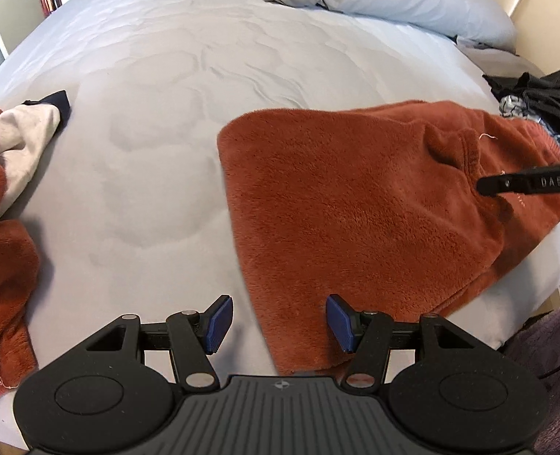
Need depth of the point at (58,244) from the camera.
~21.2 centimeters
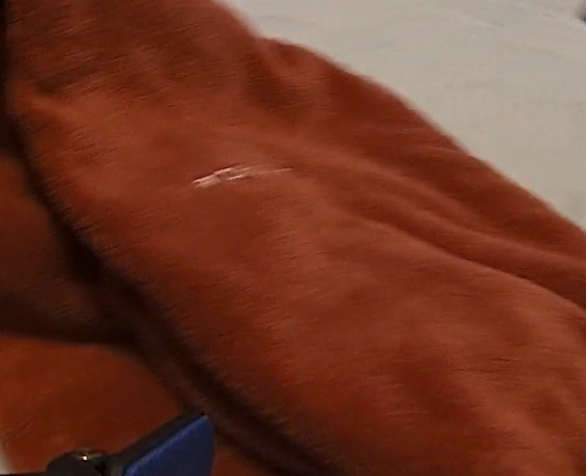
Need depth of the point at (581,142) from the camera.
~43.2 centimeters
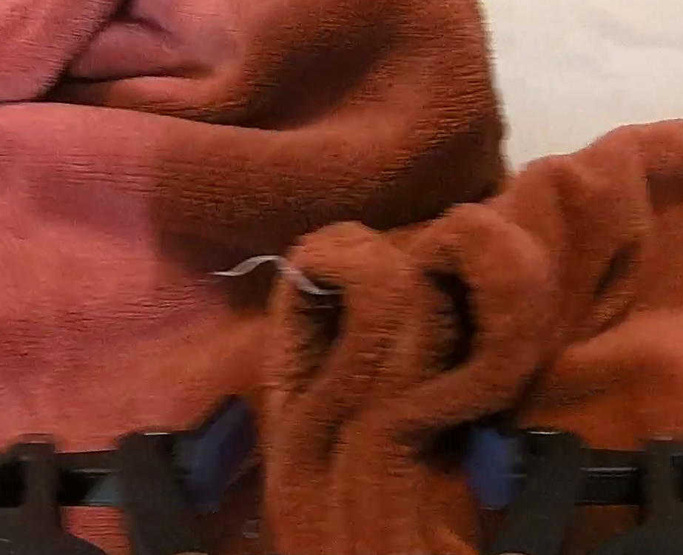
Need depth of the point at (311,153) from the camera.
~14.7 centimeters
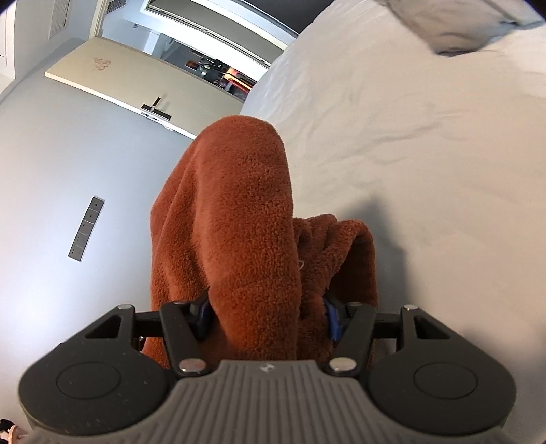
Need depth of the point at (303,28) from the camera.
~161.2 centimeters
